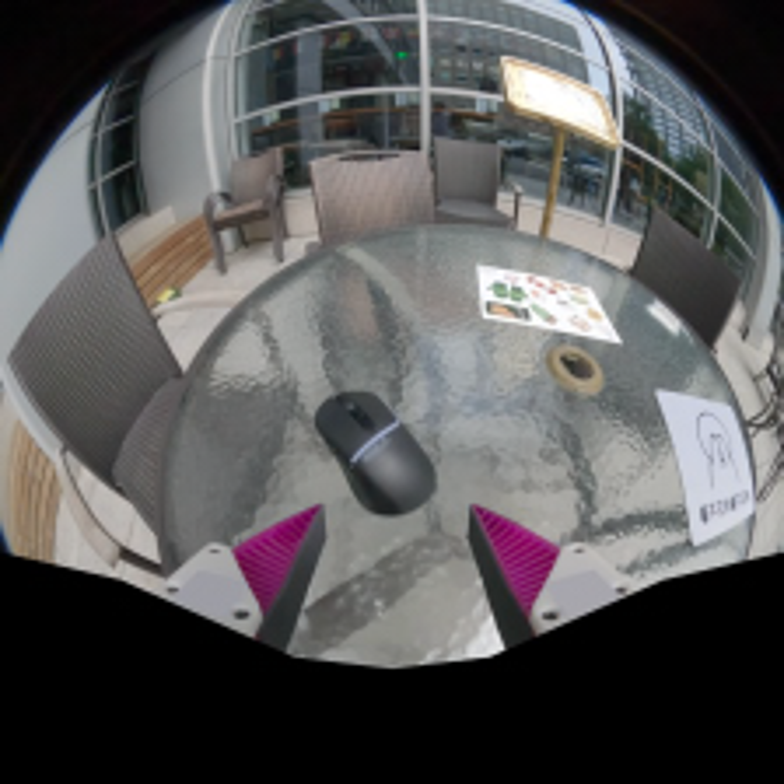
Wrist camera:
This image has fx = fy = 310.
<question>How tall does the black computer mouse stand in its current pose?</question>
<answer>0.039 m</answer>
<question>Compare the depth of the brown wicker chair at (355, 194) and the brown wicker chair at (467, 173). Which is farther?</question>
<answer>the brown wicker chair at (467, 173)</answer>
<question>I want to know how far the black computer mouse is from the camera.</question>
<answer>0.206 m</answer>
